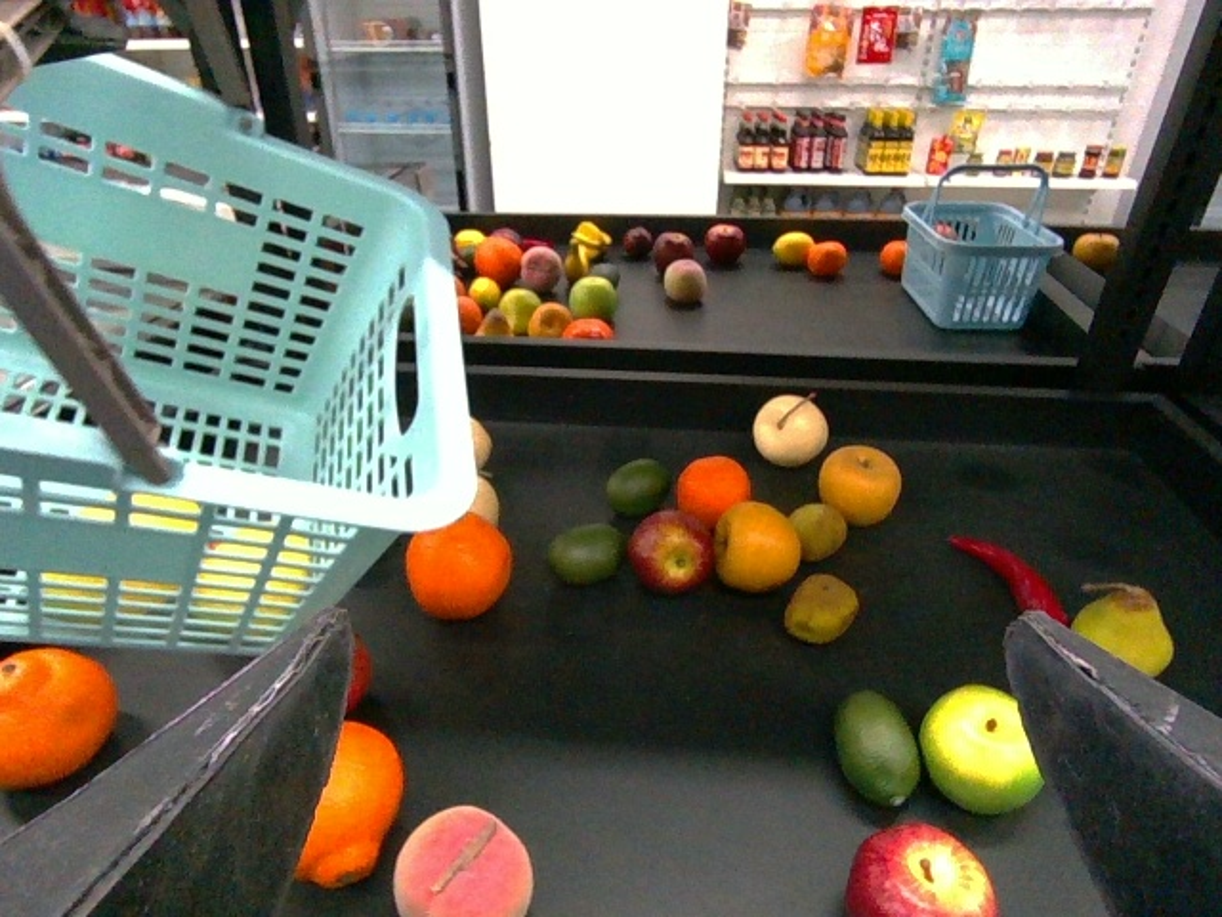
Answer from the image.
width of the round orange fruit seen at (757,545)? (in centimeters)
8.2 cm
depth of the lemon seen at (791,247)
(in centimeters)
167.3 cm
